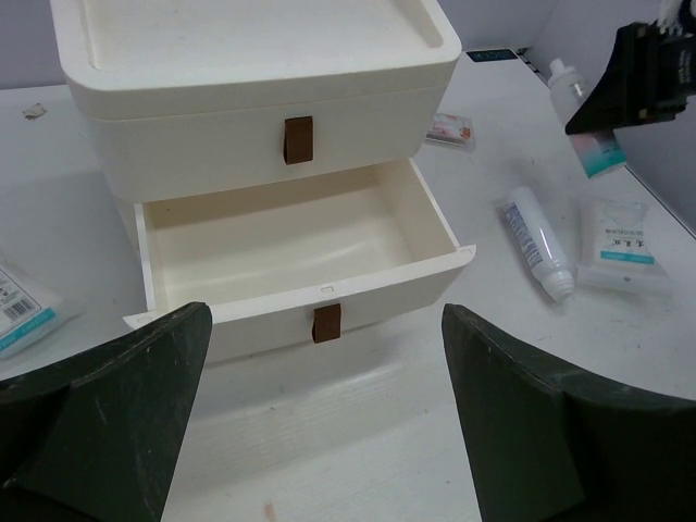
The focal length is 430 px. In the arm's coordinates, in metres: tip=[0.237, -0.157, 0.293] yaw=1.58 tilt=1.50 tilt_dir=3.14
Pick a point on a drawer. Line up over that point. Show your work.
Drawer: at (359, 239)
Where the gripper would land: (272, 464)
Gap right in the image ≈ 0.061 m
Gap up in the image ≈ 0.191 m
Image right, in the arm's axes = (cos(yaw), sin(yaw)) = (cos(1.58), sin(1.58)) = (-0.009, 1.000)
Image up, in the arm's axes = (-sin(yaw), cos(yaw)) = (-1.000, -0.009)
Move = gap right * image right + gap up * image up = 0.061 * (-0.009, 1.000) + 0.191 * (-1.000, -0.009) = (-0.192, 0.059) m
Goal = tip + move = (0.237, -0.157) + (-0.192, 0.059) = (0.045, -0.098) m
Distance to move = sqrt((-0.192)^2 + 0.059^2) = 0.201 m
Lined up to begin with (within 0.02 m)? 0.201 >= 0.02, so no
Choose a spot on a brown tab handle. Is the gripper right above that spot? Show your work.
Brown tab handle: at (327, 318)
Where the gripper would land: (272, 464)
Gap right in the image ≈ 0.025 m
Gap up in the image ≈ 0.078 m
Image right, in the arm's axes = (cos(yaw), sin(yaw)) = (cos(1.58), sin(1.58)) = (-0.009, 1.000)
Image up, in the arm's axes = (-sin(yaw), cos(yaw)) = (-1.000, -0.009)
Move = gap right * image right + gap up * image up = 0.025 * (-0.009, 1.000) + 0.078 * (-1.000, -0.009) = (-0.078, 0.024) m
Goal = tip + move = (0.237, -0.157) + (-0.078, 0.024) = (0.159, -0.133) m
Distance to move = sqrt((-0.078)^2 + 0.024^2) = 0.082 m
Lined up (within 0.02 m)? 0.082 >= 0.02, so no
